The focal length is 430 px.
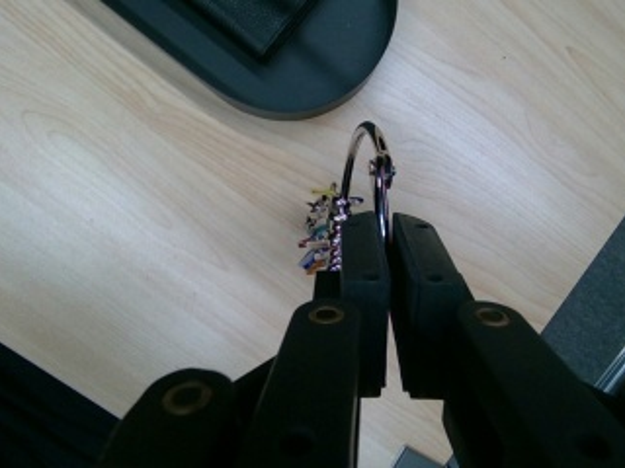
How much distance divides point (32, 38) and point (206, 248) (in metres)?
0.184

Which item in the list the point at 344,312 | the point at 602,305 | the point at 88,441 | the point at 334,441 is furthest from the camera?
the point at 602,305

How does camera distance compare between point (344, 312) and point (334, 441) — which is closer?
point (334, 441)

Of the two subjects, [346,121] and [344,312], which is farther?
[346,121]

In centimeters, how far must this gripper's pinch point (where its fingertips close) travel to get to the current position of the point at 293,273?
21.0

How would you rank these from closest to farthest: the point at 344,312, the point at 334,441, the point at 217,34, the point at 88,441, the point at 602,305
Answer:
1. the point at 334,441
2. the point at 344,312
3. the point at 217,34
4. the point at 88,441
5. the point at 602,305

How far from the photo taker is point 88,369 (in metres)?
0.318

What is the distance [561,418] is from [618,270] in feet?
3.890

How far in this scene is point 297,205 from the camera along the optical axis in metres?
0.315

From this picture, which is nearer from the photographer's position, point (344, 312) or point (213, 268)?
point (344, 312)

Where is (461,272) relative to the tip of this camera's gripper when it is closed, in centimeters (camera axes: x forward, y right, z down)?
(20.9, 9.7, 2.3)

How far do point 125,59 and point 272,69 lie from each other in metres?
0.101

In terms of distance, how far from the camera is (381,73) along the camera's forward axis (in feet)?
1.023

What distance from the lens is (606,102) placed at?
31.6cm

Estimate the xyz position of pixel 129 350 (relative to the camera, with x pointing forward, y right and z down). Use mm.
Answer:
(318, -131, 84)

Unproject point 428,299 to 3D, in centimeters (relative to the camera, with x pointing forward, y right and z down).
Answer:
(7.8, 2.2, 1.2)

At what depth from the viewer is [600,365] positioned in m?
0.999

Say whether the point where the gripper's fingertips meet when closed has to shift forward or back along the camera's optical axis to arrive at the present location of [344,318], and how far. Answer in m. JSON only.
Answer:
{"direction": "back", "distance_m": 0.039}

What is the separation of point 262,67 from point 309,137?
0.059 metres

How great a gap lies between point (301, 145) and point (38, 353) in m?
0.239

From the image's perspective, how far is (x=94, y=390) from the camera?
0.319 m

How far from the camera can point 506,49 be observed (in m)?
0.312

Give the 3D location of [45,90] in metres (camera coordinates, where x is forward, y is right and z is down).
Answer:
(0.307, -0.182, -0.099)

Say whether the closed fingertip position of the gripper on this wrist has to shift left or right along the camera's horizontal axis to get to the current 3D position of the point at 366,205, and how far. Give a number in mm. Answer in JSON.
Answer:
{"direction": "right", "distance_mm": 22}

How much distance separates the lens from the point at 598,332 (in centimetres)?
99.3

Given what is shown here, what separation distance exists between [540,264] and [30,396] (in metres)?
0.393

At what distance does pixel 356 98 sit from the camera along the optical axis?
12.28 inches
